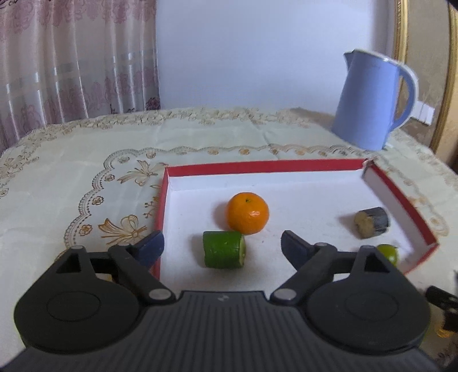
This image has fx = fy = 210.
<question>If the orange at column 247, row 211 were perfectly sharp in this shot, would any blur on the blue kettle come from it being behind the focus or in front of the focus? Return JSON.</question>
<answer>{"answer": "behind the focus"}</answer>
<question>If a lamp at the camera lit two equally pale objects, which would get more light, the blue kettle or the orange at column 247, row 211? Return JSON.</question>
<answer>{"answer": "the orange"}</answer>
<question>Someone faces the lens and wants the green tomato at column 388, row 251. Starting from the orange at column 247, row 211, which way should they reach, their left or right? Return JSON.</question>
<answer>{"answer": "left"}</answer>
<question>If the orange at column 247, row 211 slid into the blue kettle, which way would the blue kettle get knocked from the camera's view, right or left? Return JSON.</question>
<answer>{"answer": "right"}</answer>
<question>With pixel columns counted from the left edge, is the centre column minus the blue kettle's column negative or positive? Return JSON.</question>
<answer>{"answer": "negative"}</answer>
